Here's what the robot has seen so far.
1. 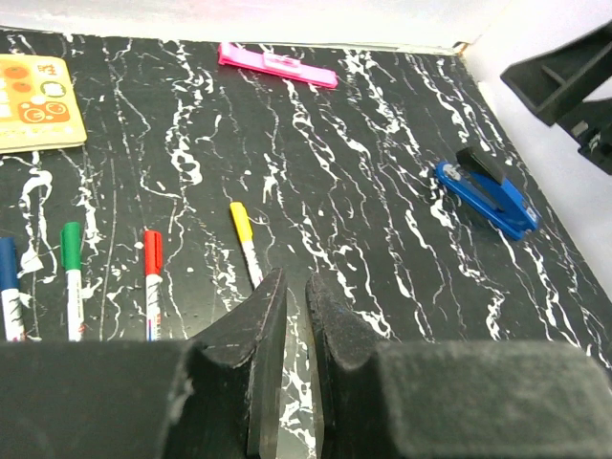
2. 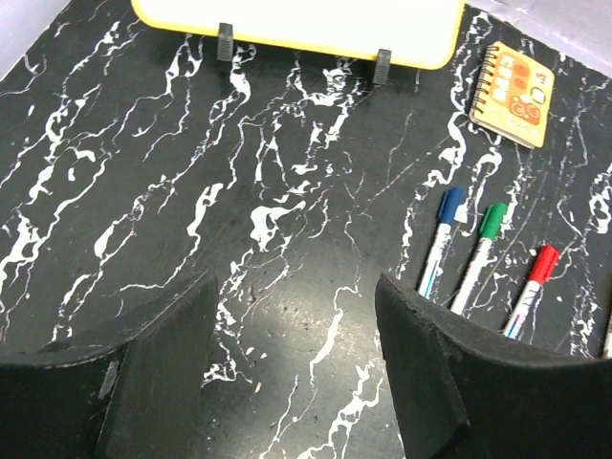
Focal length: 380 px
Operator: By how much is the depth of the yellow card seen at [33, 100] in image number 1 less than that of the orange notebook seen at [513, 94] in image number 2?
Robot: 5.5 cm
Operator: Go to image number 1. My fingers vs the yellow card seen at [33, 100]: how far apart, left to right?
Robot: Left 24.1 cm
